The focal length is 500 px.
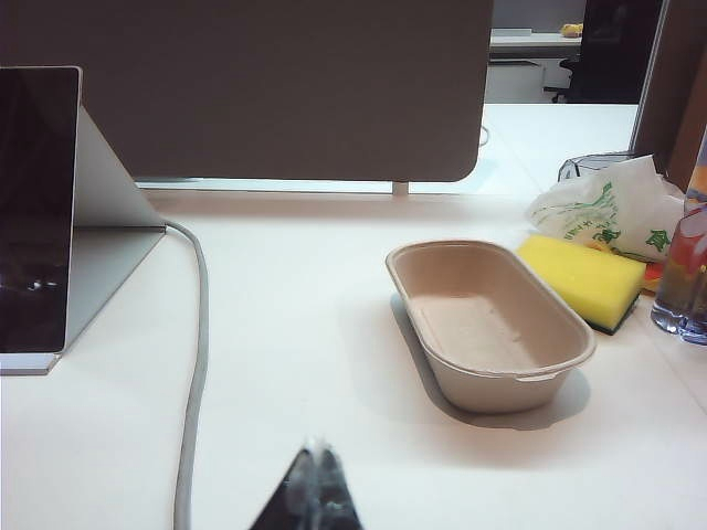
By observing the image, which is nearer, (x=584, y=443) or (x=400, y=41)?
(x=584, y=443)

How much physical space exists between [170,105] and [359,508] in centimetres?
56.2

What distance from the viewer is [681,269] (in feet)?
1.28

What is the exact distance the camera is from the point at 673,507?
261 millimetres

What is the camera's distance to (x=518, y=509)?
0.26m

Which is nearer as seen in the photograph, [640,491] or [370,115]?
[640,491]

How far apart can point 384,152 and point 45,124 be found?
38.6 cm

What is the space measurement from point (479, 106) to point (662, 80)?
0.696 feet

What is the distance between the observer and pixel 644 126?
62.8 centimetres

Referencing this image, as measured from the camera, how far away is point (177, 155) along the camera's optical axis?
26.84 inches

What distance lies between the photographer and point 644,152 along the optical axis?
0.64 meters

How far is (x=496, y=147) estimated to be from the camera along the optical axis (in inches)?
36.15

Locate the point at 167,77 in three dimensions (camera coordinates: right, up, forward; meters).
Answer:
(-0.240, 0.232, 0.630)

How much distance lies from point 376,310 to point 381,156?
29.6cm

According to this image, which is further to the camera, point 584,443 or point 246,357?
point 246,357

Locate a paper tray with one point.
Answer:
(487,319)

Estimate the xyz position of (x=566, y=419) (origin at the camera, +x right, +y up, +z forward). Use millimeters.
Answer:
(130, -98, 318)

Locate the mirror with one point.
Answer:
(35,210)

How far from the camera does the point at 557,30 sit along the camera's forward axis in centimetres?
356.0
